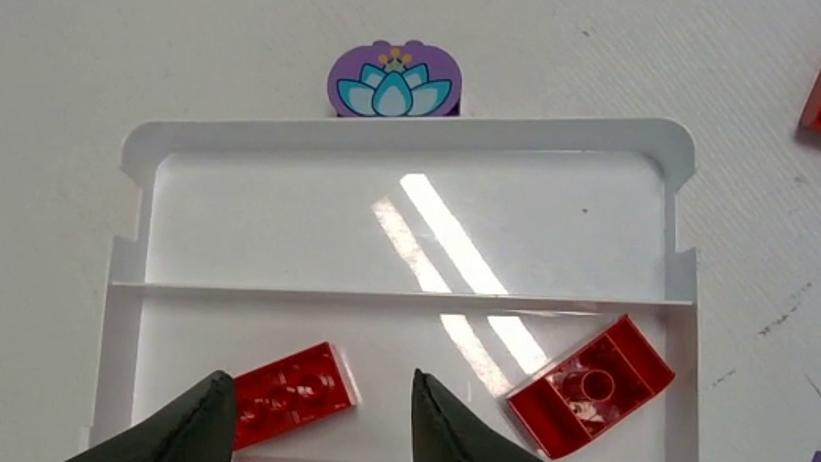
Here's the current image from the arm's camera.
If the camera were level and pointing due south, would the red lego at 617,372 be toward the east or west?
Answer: west
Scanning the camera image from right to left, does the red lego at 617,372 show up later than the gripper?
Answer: no
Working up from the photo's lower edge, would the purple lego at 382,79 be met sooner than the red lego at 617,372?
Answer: no
